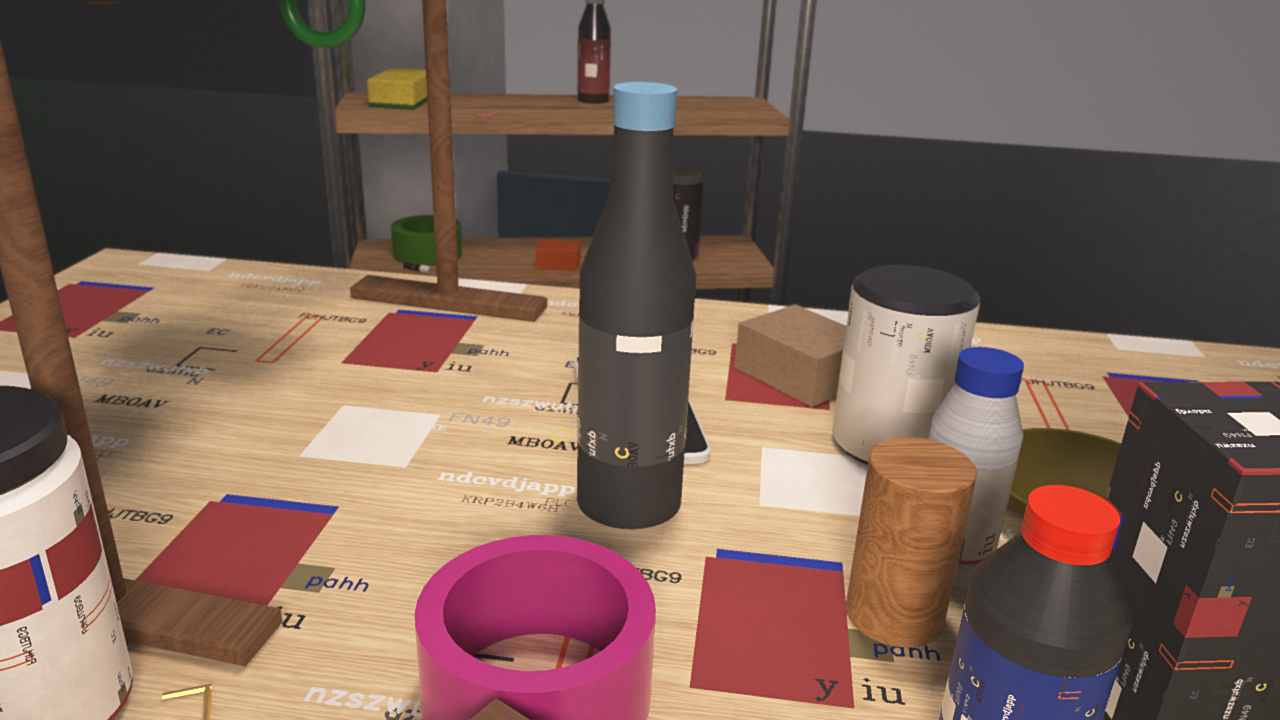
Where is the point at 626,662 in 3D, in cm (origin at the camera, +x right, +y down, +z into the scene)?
(-0.5, 11.6, 38.2)

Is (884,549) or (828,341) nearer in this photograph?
(884,549)

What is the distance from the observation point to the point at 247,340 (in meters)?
0.743

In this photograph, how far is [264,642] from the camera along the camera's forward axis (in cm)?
44.9

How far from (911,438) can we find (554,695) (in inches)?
8.18

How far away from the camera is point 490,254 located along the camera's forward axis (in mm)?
1582

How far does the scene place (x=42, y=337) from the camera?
1.298 ft

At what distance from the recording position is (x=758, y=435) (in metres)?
0.642

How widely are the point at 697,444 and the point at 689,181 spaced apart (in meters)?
0.968

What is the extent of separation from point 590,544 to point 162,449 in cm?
30.6

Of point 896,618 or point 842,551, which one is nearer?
point 896,618

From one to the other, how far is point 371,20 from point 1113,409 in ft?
6.541

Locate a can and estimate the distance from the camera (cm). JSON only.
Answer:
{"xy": [900, 353], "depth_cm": 57.3}

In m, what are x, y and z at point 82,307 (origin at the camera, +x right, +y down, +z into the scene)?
(-0.440, -0.041, 0.786)

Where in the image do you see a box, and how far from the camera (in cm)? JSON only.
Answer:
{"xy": [793, 352], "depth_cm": 68.0}

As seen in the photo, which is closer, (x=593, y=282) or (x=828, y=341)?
(x=593, y=282)

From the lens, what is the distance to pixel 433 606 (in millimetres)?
407

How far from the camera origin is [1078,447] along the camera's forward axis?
1.985 ft

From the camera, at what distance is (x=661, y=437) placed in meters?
0.523
